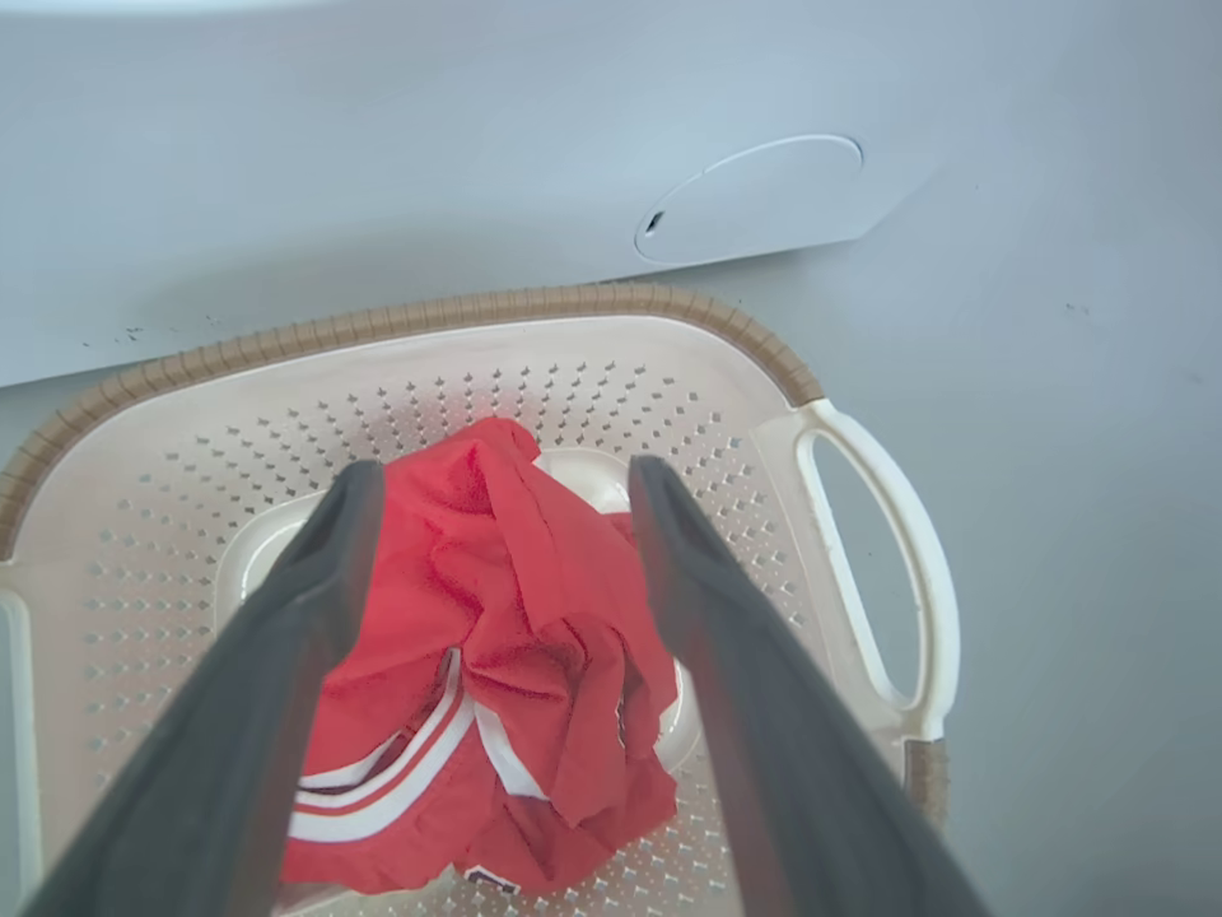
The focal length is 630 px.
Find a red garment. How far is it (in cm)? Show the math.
Position in the image: (508, 571)
Edge pixels: (473, 866), (553, 478)
Apparent span = sqrt((553 - 473)^2 + (866 - 478)^2) = 396 px
Actual span: about 16.3 cm
Depth = focal length * actual span / apparent span = 630 * 16.3 / 396 = 25.9 cm
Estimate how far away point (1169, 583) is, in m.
0.375
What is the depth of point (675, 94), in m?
0.228
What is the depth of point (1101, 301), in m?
0.425
